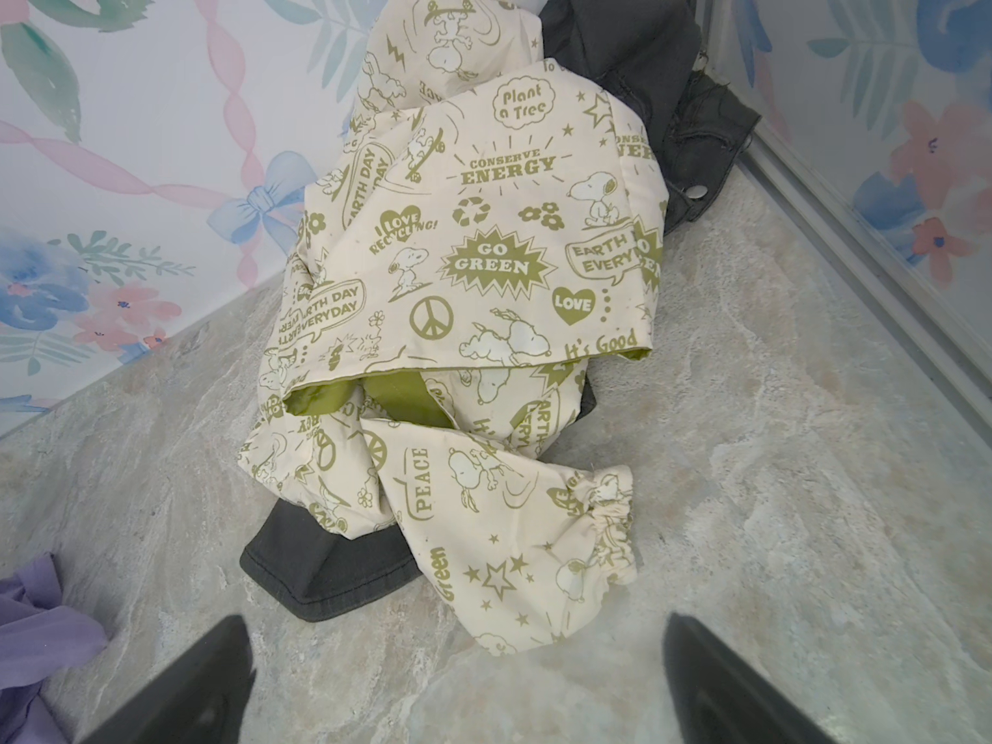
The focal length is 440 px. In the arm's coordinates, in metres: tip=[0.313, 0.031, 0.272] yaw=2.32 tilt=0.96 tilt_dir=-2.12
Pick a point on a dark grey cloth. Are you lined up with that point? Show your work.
Dark grey cloth: pixel (326, 568)
Spot straight below the gripper: (584, 621)
Gap right in the picture ≈ -0.219 m
Gap up in the picture ≈ 0.041 m
Picture right, in the arm's axes = (cos(yaw), sin(yaw)) = (cos(2.32), sin(2.32)) = (-0.681, 0.732)
Picture up, in the arm's axes = (-sin(yaw), cos(yaw)) = (-0.732, -0.681)
Move = gap right × picture right + gap up × picture up = -0.219 × (-0.681, 0.732) + 0.041 × (-0.732, -0.681) = (0.119, -0.188) m
New position = tip + move = (0.313, 0.031) + (0.119, -0.188) = (0.432, -0.157) m
Length of the move = √(0.119² + (-0.188)²) = 0.222 m
Lined up (within 0.02 m)? 0.222 ≥ 0.02, so no
